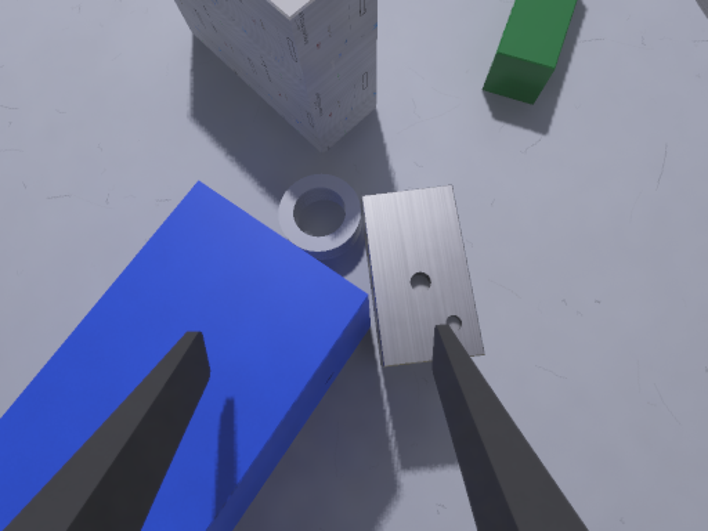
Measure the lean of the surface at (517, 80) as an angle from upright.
0 deg
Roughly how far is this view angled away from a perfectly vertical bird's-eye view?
14 deg
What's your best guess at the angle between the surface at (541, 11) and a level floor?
0 deg
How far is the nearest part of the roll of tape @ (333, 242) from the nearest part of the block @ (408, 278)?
0.5 cm
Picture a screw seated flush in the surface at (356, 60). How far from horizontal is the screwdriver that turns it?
0 deg
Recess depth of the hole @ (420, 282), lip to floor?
0.6 cm
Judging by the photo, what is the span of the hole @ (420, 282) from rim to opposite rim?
0.9 cm
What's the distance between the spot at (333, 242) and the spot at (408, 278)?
7.2 cm
